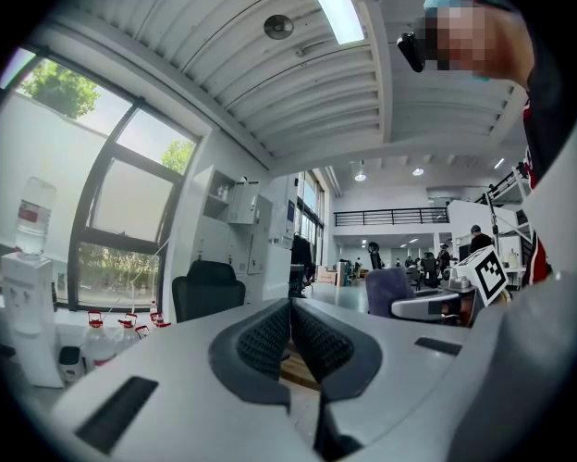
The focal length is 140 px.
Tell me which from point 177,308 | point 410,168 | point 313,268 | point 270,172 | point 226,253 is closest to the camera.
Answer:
point 177,308

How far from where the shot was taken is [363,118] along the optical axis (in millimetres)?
1441

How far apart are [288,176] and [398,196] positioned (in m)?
5.71

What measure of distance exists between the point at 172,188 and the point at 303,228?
3.79 metres

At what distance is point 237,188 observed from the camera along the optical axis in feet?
4.34

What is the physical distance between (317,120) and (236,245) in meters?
1.93

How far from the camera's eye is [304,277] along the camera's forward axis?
3.33 meters

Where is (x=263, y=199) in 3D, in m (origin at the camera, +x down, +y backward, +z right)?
(-0.395, -1.725, -0.307)

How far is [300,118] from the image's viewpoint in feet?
5.38

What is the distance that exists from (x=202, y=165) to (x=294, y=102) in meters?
1.37

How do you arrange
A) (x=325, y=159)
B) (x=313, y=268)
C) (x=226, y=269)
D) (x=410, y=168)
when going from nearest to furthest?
(x=226, y=269) → (x=325, y=159) → (x=313, y=268) → (x=410, y=168)

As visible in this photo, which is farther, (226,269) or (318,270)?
(318,270)

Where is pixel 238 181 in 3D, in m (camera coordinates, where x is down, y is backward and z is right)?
(-0.492, -1.328, -0.506)

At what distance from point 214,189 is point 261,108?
4.257ft

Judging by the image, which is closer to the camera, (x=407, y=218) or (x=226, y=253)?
(x=226, y=253)

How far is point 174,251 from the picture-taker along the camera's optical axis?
114.6 cm

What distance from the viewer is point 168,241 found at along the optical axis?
1299 mm

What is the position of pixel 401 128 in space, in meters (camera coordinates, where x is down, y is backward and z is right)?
(-1.447, -1.377, 1.580)

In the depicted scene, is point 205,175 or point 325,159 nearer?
point 205,175

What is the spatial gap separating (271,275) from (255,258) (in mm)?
379

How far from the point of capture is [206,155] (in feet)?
4.75

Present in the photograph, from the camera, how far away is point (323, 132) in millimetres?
1846

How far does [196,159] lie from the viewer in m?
1.43
